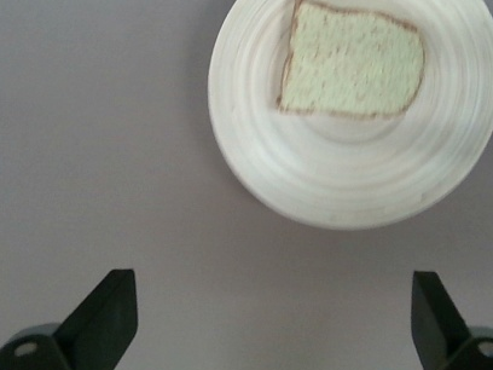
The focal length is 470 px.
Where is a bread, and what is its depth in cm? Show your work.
Pixel: (354, 64)
Endpoints: (289, 53), (422, 75)
Size in the image = √((422 - 289)² + (75 - 53)²) = 135 px
Physical size ≈ 14.0 cm
Depth = focal length × physical size / size in the image = 470 × 14.0 / 135 = 48.7 cm
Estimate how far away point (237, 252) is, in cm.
55.5
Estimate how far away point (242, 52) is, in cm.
46.9
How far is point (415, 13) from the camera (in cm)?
48.0
